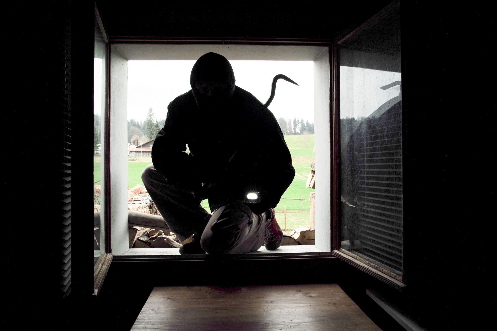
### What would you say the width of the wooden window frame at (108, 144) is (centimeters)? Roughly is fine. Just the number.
97

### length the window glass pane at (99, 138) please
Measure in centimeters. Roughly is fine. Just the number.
92

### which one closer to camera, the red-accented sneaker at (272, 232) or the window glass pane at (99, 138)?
window glass pane

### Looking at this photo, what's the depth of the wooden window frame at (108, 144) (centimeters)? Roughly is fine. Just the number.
135

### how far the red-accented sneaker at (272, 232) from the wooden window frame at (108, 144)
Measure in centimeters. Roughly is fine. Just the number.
83

